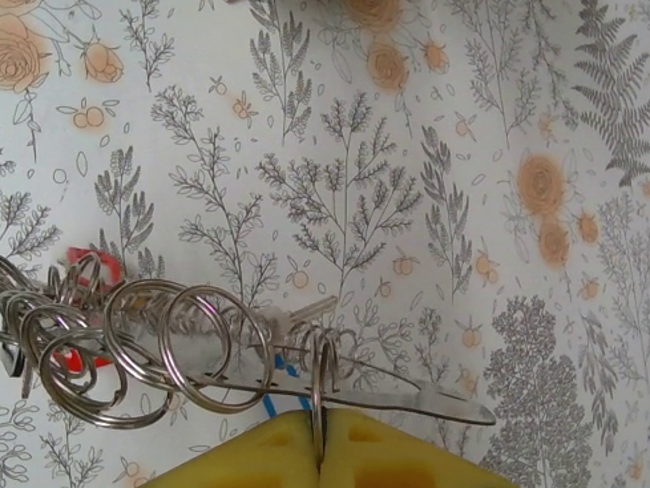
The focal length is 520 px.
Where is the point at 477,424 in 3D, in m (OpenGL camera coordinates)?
(0.097, -0.115, -0.332)

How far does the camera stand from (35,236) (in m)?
0.23

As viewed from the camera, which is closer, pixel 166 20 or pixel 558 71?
pixel 166 20

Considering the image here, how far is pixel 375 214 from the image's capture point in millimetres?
306

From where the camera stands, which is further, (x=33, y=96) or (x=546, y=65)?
(x=546, y=65)

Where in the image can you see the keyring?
(414,402)

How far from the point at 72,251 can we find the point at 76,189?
29 millimetres

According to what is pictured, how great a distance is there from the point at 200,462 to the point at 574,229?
37.0 cm

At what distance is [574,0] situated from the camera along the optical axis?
0.39 meters

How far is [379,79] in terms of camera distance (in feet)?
1.02

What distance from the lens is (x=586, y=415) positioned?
1.249ft

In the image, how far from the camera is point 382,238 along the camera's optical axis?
1.007ft

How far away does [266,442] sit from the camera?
7.8 centimetres

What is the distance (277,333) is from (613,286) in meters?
0.28

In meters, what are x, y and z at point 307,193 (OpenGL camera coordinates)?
(-0.010, 0.028, -0.286)

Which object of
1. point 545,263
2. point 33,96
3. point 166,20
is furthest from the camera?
point 545,263

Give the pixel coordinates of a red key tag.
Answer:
(75, 359)

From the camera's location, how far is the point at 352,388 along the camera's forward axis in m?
0.29

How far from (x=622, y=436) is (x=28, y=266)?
0.42 meters
